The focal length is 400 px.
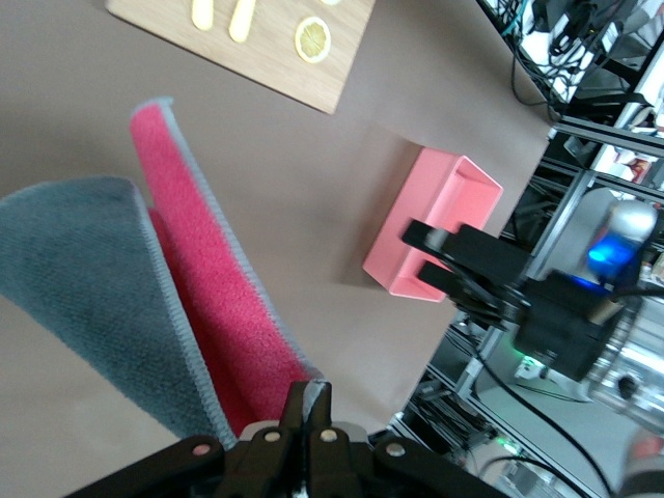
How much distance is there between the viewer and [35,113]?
0.425 m

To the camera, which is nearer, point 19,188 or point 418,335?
point 19,188

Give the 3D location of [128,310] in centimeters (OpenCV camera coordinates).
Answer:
(-9.4, 2.6, 18.1)

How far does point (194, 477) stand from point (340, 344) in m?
0.943

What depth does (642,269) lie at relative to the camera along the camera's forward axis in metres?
0.323

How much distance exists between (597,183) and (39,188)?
205.6cm

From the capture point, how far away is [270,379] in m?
0.169

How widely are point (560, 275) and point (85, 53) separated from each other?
0.528 m

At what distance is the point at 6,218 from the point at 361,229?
2.271 feet

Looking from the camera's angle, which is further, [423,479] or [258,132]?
[258,132]

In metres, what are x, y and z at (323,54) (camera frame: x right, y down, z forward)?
(-0.018, -0.299, 0.600)

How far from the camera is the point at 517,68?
96.7cm

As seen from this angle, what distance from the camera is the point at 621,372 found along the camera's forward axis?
313mm

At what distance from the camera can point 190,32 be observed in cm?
47.5

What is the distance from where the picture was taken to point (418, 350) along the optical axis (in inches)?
53.98

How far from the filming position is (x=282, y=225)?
0.716m

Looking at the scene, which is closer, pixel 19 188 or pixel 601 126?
pixel 19 188

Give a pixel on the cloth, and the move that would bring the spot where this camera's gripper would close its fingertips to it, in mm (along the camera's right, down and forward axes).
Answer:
[198,292], offset (-55, -44, 29)
